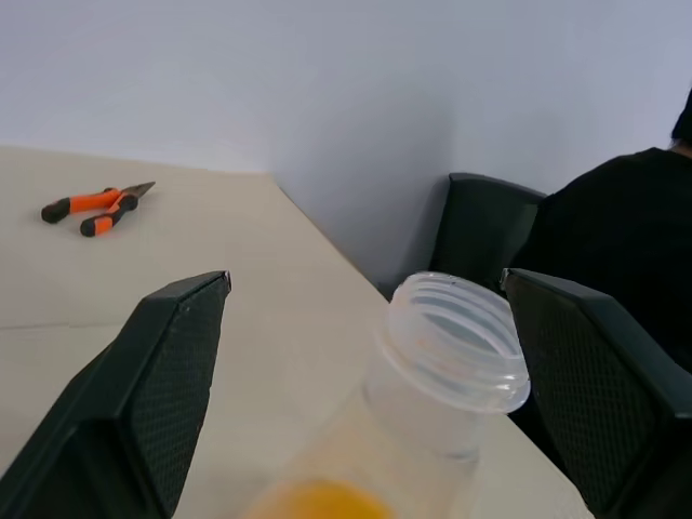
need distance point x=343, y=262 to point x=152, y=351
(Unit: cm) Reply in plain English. The distance separating point x=343, y=262 and point x=152, y=351 is roughly 54.8 centimeters.
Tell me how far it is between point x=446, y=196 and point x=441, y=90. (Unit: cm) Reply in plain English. The distance of point x=446, y=196 from point x=441, y=90 is about 24.4 centimeters.
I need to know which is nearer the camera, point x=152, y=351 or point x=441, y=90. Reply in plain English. Between point x=152, y=351 and point x=441, y=90, the one that comes first in depth is point x=152, y=351.
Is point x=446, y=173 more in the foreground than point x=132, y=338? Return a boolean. false
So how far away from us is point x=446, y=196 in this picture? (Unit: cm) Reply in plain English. The depth of point x=446, y=196 is 100.7 centimeters.
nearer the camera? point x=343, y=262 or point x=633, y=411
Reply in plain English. Measured from the camera, the closer of point x=343, y=262 and point x=633, y=411 is point x=633, y=411.
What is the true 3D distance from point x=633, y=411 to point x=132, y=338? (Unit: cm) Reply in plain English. Point x=132, y=338 lies at a distance from point x=633, y=411 of about 7.4 centimeters.
